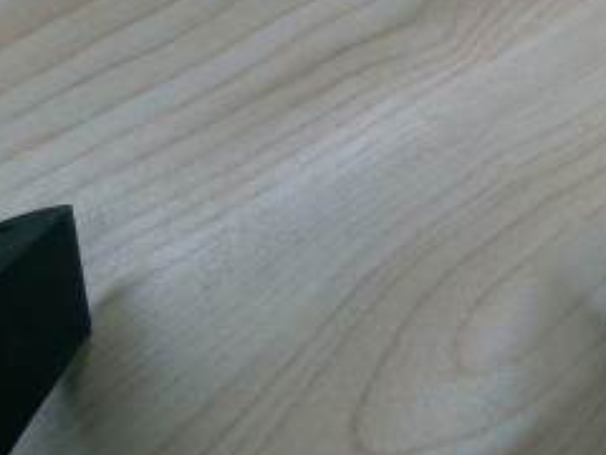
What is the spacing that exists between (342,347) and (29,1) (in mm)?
113

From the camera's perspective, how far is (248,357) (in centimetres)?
10.2

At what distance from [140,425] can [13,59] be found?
9.0 cm

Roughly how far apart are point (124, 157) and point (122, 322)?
0.037 m

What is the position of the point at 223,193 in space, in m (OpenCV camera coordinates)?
(-0.017, -0.007, 0.115)

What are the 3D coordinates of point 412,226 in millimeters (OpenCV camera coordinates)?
(23, 0, 113)

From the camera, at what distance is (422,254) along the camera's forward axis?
0.110 meters

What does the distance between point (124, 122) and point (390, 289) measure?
6.8 centimetres

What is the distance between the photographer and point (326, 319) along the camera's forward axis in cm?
10.5

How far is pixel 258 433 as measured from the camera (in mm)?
98

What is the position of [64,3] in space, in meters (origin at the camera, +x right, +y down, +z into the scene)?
(-0.059, -0.055, 0.135)

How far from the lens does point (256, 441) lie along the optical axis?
98 mm

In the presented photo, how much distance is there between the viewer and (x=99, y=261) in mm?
109

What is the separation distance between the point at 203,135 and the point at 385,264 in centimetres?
4.8

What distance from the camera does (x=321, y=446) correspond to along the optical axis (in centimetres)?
9.7

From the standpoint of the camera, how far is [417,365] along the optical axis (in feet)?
0.335

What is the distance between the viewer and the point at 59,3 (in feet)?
0.441

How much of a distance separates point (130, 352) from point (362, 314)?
4.3 cm
